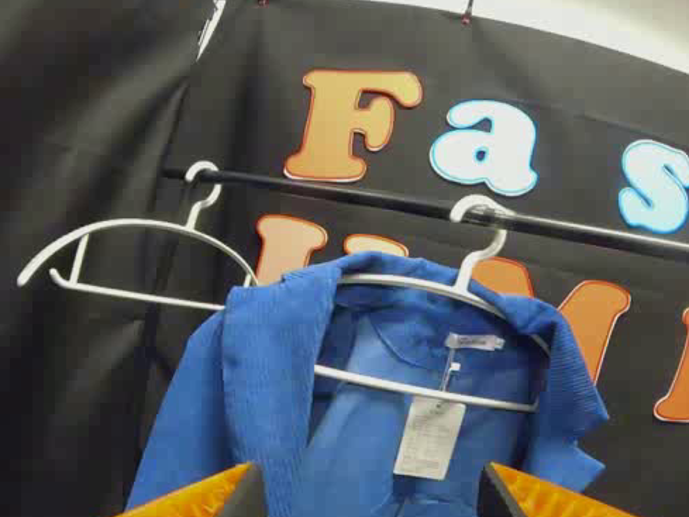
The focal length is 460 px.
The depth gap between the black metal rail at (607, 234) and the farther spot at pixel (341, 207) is 23.8 inches.
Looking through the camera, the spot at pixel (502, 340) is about 15.6 inches away.
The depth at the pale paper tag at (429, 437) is 15.1 inches.
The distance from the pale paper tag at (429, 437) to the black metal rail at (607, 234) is 10.3 inches.
